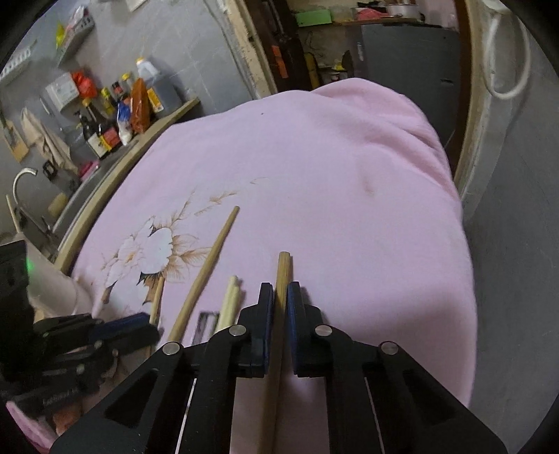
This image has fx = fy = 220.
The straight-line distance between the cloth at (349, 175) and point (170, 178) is 22 cm.
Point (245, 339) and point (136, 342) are 11 cm apart.
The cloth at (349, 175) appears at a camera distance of 16 cm.
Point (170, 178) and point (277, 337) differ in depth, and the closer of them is point (277, 337).
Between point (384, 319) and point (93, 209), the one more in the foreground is point (384, 319).
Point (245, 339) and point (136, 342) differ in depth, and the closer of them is point (245, 339).
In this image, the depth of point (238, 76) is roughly 53 cm.
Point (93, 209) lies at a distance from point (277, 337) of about 48 cm.
